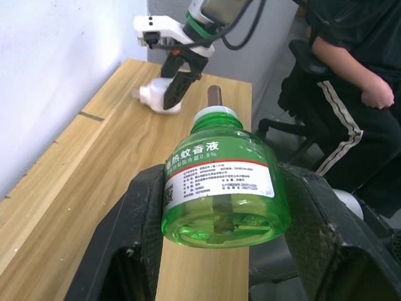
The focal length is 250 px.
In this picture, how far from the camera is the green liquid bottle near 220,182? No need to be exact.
7 cm
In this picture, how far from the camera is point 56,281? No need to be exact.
24 cm
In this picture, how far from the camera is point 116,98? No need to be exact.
46 cm
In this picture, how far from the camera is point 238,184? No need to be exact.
7 cm
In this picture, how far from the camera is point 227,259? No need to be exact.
28 cm
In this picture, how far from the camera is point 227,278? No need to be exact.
27 cm
